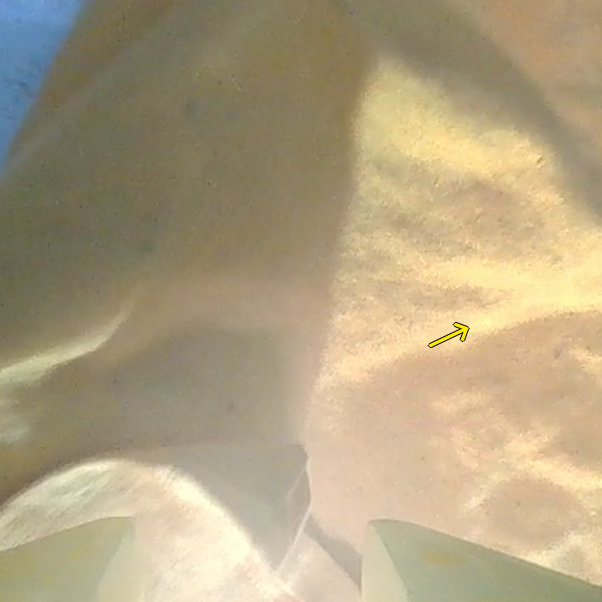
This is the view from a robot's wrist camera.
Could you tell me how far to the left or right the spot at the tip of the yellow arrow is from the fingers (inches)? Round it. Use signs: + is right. 2
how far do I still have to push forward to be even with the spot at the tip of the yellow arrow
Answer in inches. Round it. 3
